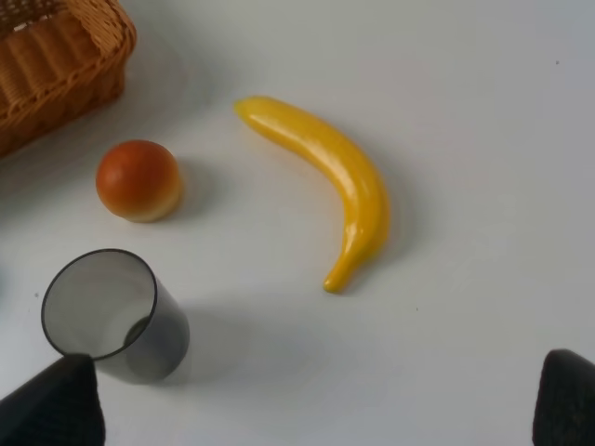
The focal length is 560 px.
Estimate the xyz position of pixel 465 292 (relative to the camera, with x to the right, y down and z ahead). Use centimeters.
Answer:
(12.4, 5.1, 42.5)

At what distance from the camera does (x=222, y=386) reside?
407 millimetres

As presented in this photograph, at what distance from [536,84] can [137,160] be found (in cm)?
34.8

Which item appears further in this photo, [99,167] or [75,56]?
[75,56]

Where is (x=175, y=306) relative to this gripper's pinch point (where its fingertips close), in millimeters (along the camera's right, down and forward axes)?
(-86, 25, 263)

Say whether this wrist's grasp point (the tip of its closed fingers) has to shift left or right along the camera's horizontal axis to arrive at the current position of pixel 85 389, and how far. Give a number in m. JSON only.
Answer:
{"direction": "left", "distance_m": 0.048}

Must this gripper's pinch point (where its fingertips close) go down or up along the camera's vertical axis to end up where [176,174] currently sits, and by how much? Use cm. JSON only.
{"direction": "up", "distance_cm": 7.0}

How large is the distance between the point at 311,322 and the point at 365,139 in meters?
0.168

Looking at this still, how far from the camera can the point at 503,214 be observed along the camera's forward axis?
0.450 meters

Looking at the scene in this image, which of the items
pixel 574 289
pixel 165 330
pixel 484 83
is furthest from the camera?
pixel 484 83

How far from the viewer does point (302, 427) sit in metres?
0.392

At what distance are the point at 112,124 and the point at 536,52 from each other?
38.9cm

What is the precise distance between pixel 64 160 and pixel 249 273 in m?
0.199

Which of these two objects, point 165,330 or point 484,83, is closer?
point 165,330

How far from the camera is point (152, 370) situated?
37.9cm

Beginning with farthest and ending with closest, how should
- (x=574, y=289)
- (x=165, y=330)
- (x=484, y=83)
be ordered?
(x=484, y=83)
(x=574, y=289)
(x=165, y=330)

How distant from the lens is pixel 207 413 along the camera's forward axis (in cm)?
39.9

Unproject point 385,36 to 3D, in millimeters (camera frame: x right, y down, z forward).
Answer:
(81, -177, 538)

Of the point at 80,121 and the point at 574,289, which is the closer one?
the point at 574,289

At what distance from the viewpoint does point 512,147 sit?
18.74 inches

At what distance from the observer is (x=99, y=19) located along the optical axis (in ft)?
1.669

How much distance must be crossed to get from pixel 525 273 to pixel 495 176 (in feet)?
0.281

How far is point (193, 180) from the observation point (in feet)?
1.582

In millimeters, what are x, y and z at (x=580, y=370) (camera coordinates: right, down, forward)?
(53, 28, 108)

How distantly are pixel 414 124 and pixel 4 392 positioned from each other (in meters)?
0.437

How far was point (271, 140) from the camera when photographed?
1.604 feet

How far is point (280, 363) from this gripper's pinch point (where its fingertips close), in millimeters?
300
